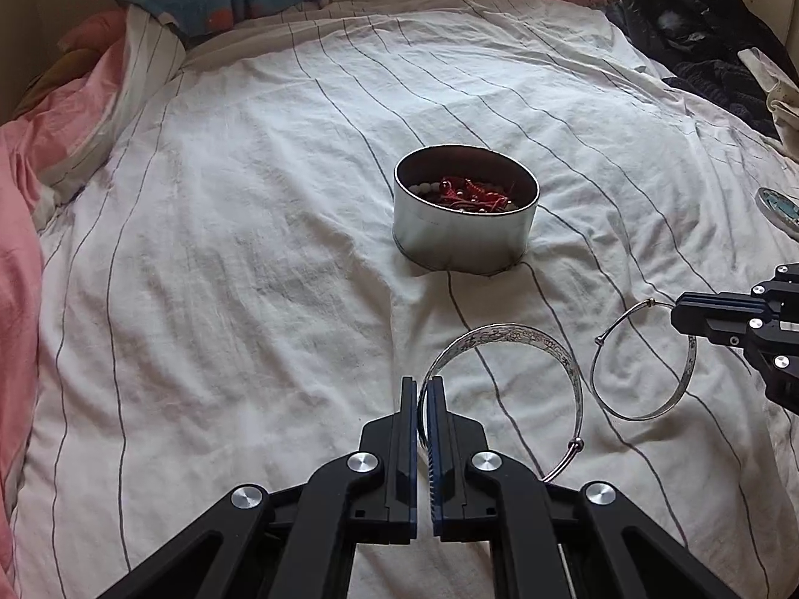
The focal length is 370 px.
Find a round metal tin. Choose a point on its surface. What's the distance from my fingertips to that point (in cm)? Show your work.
Where the fingertips would meet: pixel (414, 392), depth: about 13.1 cm
Round metal tin: pixel (464, 225), depth: about 20.7 cm
Forward = object depth - fingertip depth = 20.7 - 13.1 = 7.6 cm
Right of the fingertips: about 2.8 cm
Down from the fingertips: about -7.4 cm
Distance = sqrt(forward^2 + right^2 + down^2) = sqrt(7.6^2 + 2.8^2 + (-7.4)^2) = 11.0 cm
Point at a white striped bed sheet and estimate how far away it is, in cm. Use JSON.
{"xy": [249, 264], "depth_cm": 21.8}
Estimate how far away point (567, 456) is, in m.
0.153
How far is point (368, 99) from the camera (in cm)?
41.3
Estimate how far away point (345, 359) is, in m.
0.186
